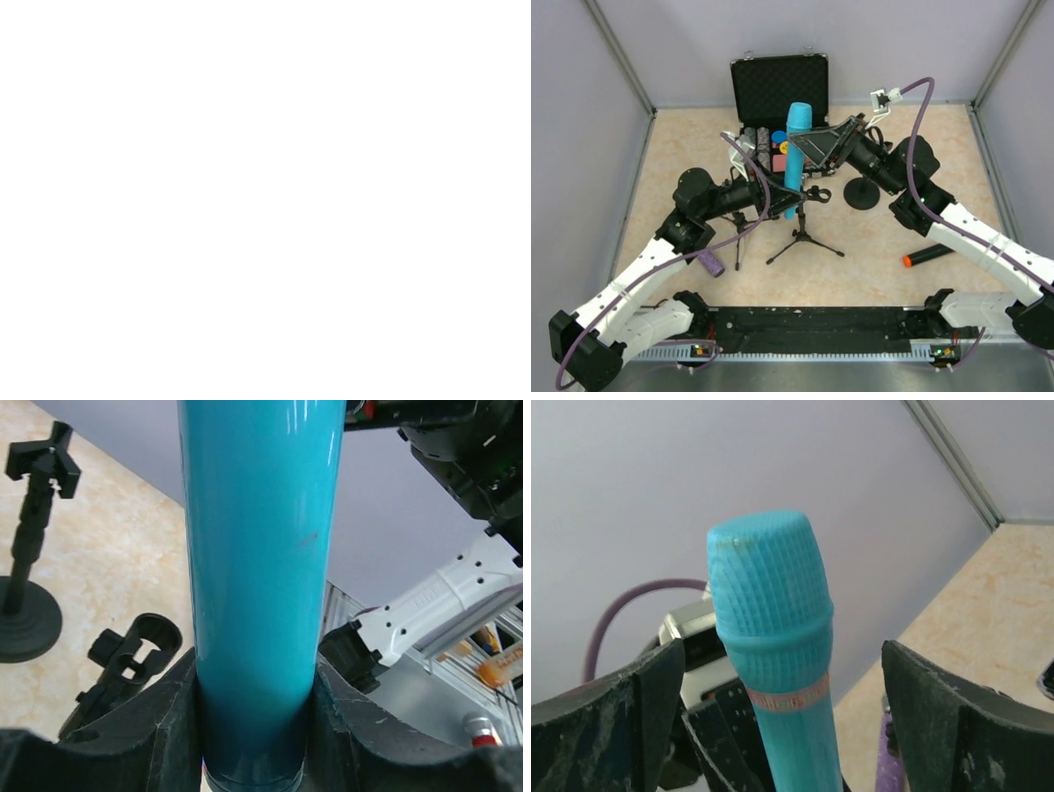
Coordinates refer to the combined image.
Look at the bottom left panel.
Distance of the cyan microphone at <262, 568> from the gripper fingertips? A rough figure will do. Looks like 7 cm.
